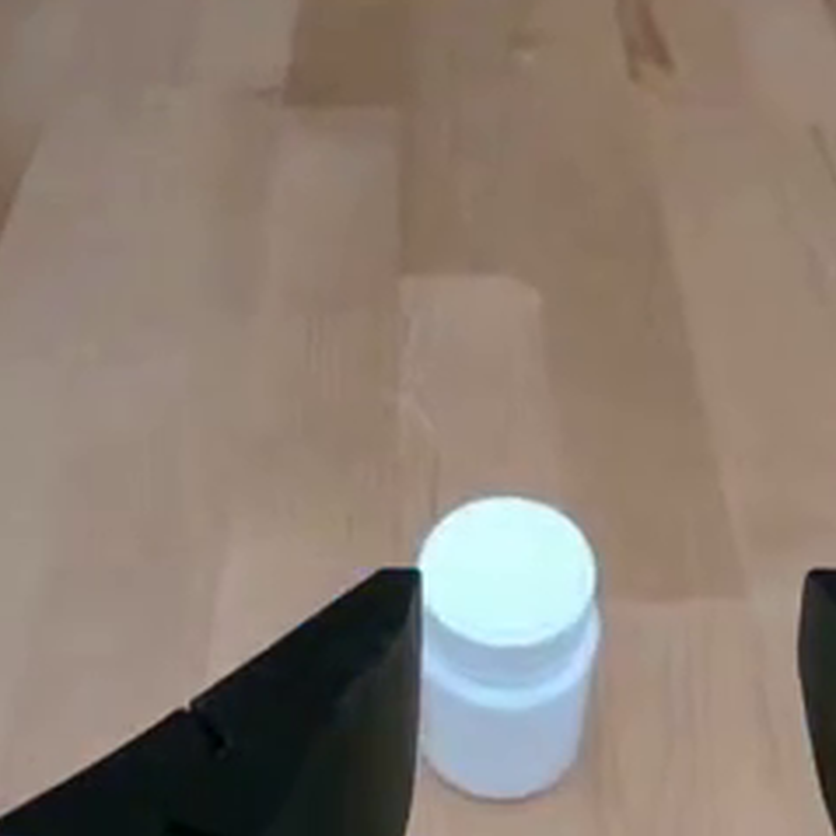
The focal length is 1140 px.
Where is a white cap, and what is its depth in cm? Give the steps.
Pixel: (508, 568)
Edges: (507, 498), (507, 683)
Size in pixels = 683 - 498 = 185 px
Real size ≈ 3.7 cm
Depth = focal length * real size / size in pixels = 1140 * 3.7 / 185 = 22.8 cm
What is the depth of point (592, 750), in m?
0.272
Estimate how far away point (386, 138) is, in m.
0.430
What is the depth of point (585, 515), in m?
0.316
